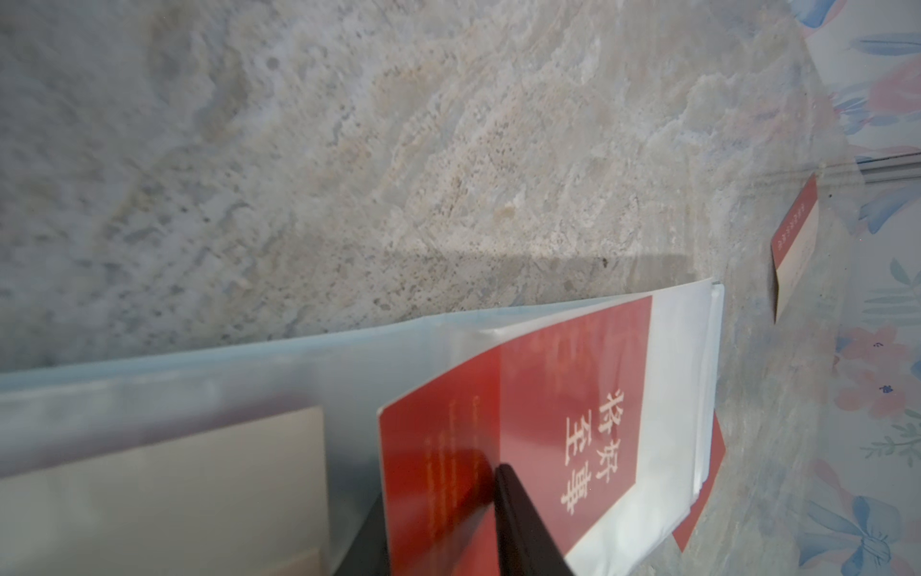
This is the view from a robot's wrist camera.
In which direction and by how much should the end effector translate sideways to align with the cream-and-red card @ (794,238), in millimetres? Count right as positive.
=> +349
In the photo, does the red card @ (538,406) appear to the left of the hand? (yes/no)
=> no
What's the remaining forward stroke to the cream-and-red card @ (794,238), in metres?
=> 0.254
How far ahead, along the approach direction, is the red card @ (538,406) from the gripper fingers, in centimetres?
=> 1.7
